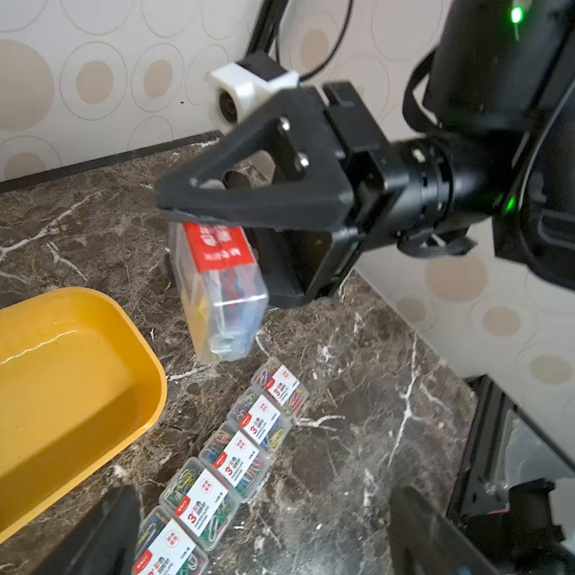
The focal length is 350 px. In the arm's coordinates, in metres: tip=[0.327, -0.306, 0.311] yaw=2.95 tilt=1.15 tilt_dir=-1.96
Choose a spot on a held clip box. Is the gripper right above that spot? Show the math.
Held clip box: pixel (221, 298)
Where the gripper would land: (131, 558)
Gap right in the picture ≈ -0.014 m (measured in the arm's xy plane; from this camera angle, the point appears right of the landing spot)
Gap up in the picture ≈ 0.067 m
Picture right, in the arm's axes = (cos(yaw), sin(yaw)) = (cos(2.95), sin(2.95)) = (-0.982, 0.190)
Picture up, in the arm's axes = (-sin(yaw), cos(yaw)) = (-0.190, -0.982)
Move = gap right × picture right + gap up × picture up = -0.014 × (-0.982, 0.190) + 0.067 × (-0.190, -0.982) = (0.001, -0.068) m
Goal = tip + move = (0.327, -0.306) + (0.001, -0.068) = (0.328, -0.374) m
Distance to move = √(0.001² + (-0.068)²) = 0.068 m
Lined up (within 0.02 m)? 0.068 ≥ 0.02, so no
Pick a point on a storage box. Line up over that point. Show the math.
Storage box: pixel (13, 383)
Where the gripper would land: (131, 558)
Gap right in the picture ≈ -0.143 m
Gap up in the picture ≈ 0.132 m
Picture right, in the arm's axes = (cos(yaw), sin(yaw)) = (cos(2.95), sin(2.95)) = (-0.982, 0.190)
Picture up, in the arm's axes = (-sin(yaw), cos(yaw)) = (-0.190, -0.982)
Move = gap right × picture right + gap up × picture up = -0.143 × (-0.982, 0.190) + 0.132 × (-0.190, -0.982) = (0.115, -0.157) m
Goal = tip + move = (0.327, -0.306) + (0.115, -0.157) = (0.442, -0.463) m
Distance to move = √(0.115² + (-0.157)²) = 0.195 m
Lined up before moving (within 0.02 m)? 0.195 ≥ 0.02, so no
